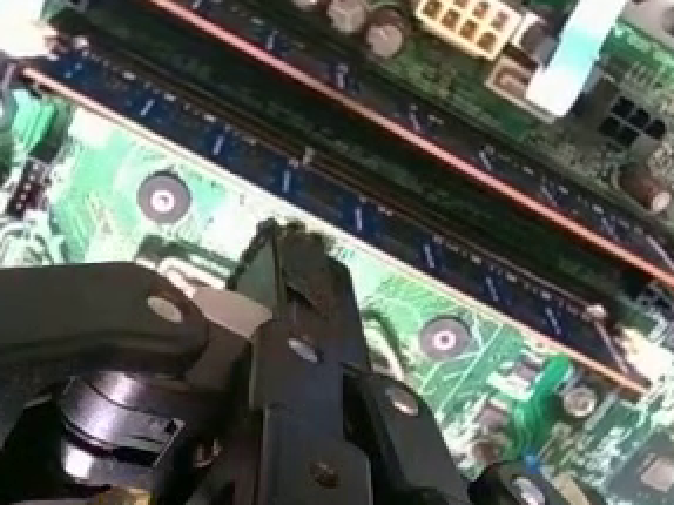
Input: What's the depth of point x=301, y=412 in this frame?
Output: 10.5 centimeters
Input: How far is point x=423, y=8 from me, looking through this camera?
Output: 18.8 centimeters
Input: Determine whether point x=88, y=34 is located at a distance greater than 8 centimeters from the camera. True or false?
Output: True
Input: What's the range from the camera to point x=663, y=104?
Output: 20.4 centimeters
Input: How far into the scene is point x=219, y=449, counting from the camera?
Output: 10.5 centimeters
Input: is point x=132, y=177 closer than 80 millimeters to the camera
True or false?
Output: False
